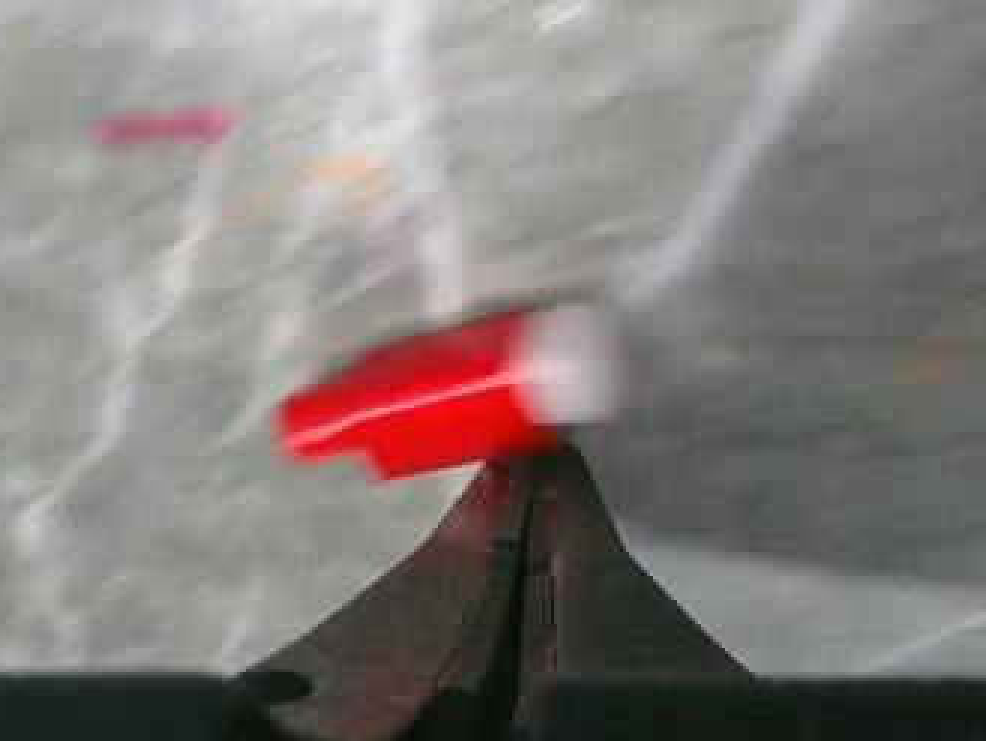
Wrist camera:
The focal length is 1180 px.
The red cap, length end to end in metres? Round it. Tell me briefly.
Somewhere around 0.04 m.
How far is the red cap from where the picture was taken in metres? Round it. Tell me briefly.
0.14 m or so.
Is the red cap's width under 0.04 m? Return a boolean.
true
